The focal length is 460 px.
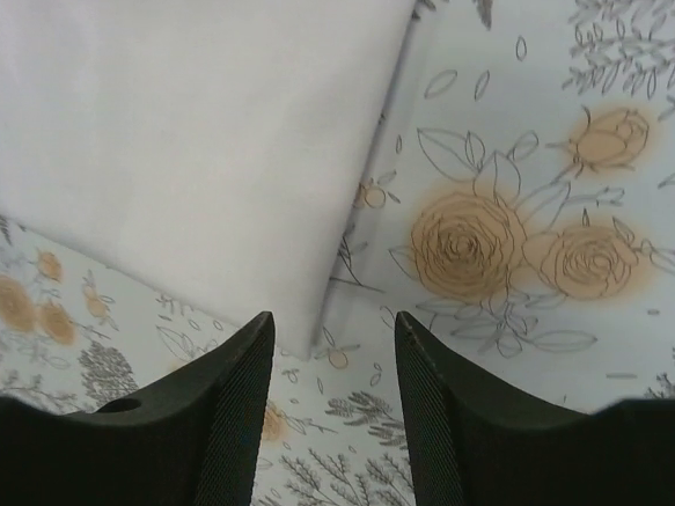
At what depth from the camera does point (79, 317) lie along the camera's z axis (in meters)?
0.269

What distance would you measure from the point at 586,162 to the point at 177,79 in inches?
6.35

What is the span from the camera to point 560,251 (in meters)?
0.154

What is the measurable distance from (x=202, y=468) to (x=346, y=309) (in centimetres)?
12.5

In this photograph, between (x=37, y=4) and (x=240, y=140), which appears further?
(x=37, y=4)

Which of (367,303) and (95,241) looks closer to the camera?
(367,303)

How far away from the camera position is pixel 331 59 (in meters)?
0.166

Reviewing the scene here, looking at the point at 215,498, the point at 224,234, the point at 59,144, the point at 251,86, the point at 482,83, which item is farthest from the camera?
the point at 59,144

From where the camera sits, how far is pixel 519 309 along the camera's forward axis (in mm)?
165

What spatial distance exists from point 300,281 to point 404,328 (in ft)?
0.258

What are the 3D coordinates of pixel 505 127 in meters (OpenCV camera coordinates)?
(0.055, -0.041, 0.150)

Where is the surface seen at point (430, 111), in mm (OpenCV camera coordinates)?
(32, -49, 158)

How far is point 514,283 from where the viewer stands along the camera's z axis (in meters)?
0.163

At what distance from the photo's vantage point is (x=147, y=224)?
224 millimetres

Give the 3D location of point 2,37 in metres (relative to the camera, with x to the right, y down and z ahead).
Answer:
(-0.166, -0.107, 0.226)

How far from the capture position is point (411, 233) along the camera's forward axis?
173 millimetres

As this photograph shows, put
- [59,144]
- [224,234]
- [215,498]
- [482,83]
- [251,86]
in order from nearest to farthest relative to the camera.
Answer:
[215,498] → [482,83] → [251,86] → [224,234] → [59,144]

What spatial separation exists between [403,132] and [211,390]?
0.378 ft

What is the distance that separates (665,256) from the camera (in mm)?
142

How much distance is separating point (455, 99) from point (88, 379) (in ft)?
0.888

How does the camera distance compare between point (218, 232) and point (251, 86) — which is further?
point (218, 232)

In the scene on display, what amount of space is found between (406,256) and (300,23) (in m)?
0.094

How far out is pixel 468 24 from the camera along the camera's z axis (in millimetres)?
145
